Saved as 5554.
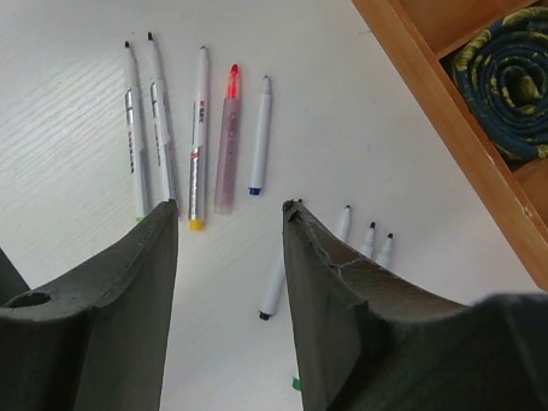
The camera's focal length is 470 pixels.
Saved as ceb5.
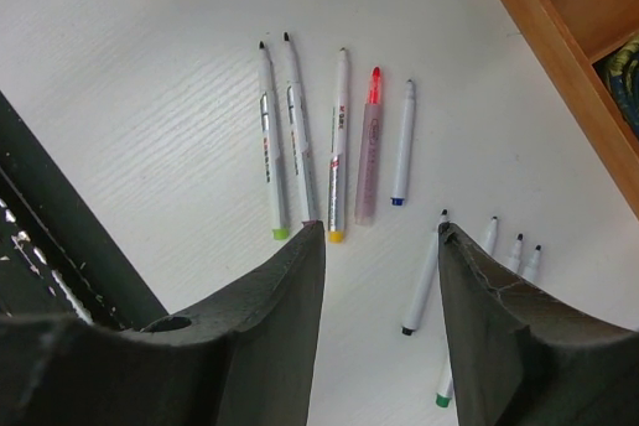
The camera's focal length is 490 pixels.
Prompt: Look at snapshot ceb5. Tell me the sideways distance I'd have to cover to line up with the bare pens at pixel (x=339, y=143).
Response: 29 mm left

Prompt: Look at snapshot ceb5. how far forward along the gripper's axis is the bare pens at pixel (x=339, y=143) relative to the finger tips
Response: 136 mm

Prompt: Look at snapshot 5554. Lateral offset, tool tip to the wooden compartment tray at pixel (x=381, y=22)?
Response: 99 mm right

